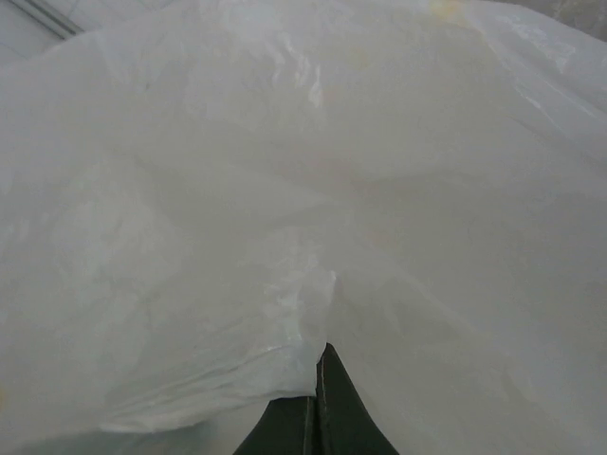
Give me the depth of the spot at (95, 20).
about 671 millimeters

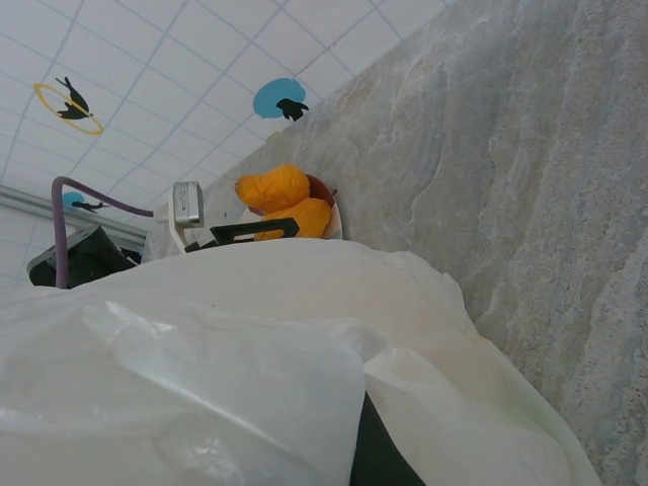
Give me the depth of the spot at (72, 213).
about 841 millimeters

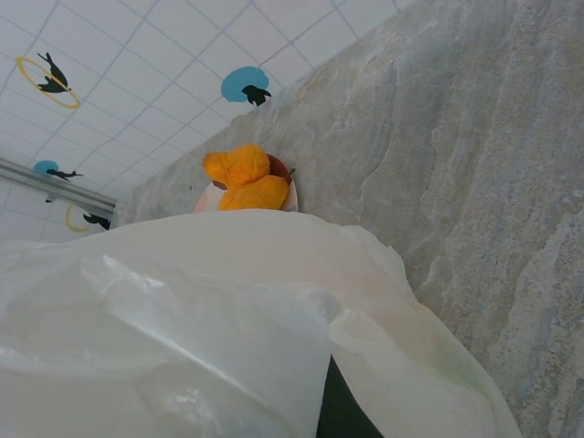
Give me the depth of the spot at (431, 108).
about 343 millimeters

